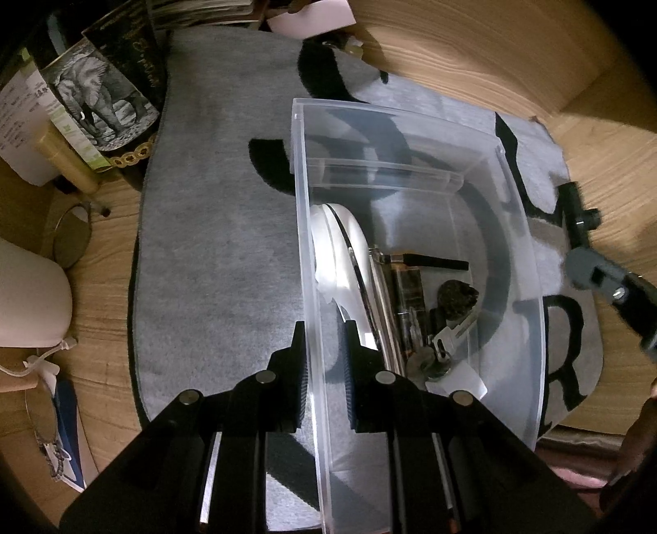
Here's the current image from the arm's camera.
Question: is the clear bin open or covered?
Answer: it's open at the top, with no lid on it.

Question: The grey mat at pixel <221, 246> is how far from the dark rock at pixel <458, 296>, in mm? Number only.
Answer: 184

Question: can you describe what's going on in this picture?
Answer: a black gripper is reaching over a clear plastic bin that holds a few small items, including something white and curved, some slim tools and a dark lumpy piece. the bin sits on a grey cloth with black markings, laid over a wooden surface. around the edges there are papers, a picture of an elephant, a pale rounded object and another black mechanical part on the right.

Question: Tell me the distance from the camera to the dark rock at pixel <458, 296>. (in mm) Number only.
Answer: 180

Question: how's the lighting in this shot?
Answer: fairly dim, with dark corners

Question: I need to know which of the point at <119, 223> and the point at <320, 270> is farther from the camera.
Answer: point at <119, 223>

